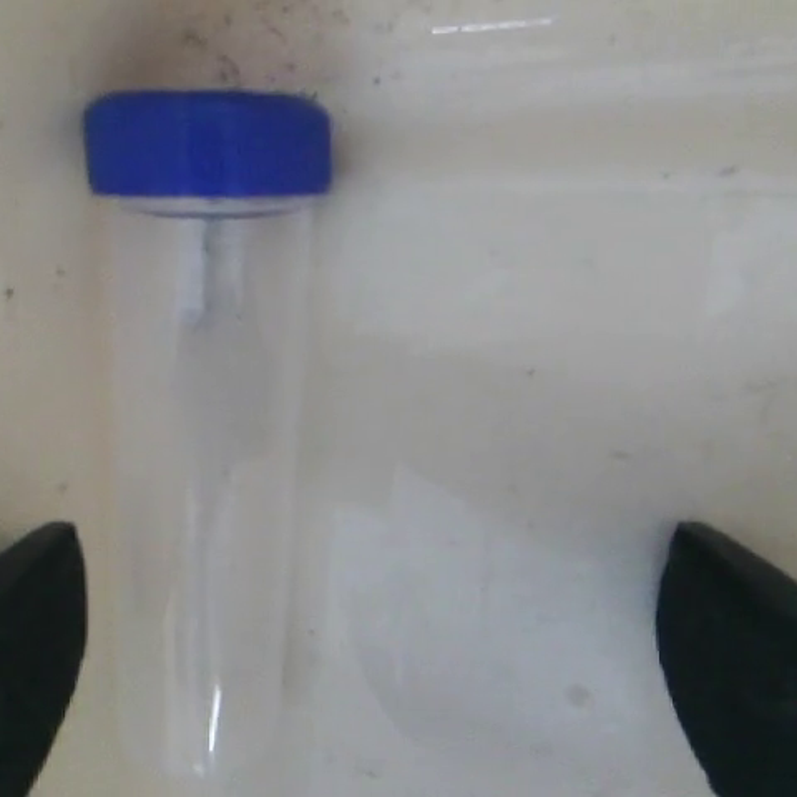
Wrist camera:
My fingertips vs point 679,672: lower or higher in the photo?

Higher

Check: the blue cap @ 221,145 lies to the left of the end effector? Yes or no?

Yes

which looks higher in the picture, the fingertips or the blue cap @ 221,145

The blue cap @ 221,145

